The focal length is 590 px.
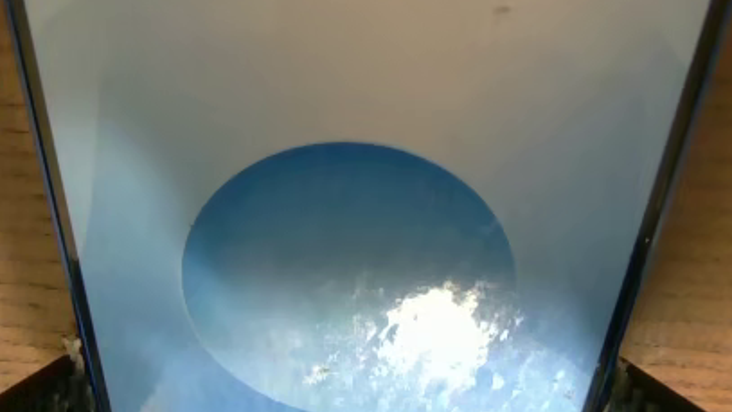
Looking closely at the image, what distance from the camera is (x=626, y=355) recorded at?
0.094 meters

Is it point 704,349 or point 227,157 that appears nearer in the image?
point 227,157

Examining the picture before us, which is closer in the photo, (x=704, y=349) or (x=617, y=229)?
(x=617, y=229)

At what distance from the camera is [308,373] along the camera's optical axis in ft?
0.268

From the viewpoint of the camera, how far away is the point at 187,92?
0.063 meters

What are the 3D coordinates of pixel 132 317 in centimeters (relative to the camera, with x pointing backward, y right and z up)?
(-7.8, -3.1, -1.5)

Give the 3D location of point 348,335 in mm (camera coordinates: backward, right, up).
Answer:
(-79, -2, -17)

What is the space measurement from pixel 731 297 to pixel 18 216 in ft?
0.341

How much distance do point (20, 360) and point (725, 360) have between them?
0.113 m

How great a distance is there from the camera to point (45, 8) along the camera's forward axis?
59 mm

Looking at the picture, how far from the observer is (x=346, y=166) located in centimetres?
6.7

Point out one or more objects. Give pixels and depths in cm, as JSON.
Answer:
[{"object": "phone", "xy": [364, 128], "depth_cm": 6.5}]

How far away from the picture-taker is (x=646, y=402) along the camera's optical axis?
82 mm

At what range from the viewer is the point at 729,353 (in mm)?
94

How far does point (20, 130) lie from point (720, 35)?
0.284ft

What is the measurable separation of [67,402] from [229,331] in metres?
0.031

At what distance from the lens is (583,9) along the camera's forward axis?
5.9 cm
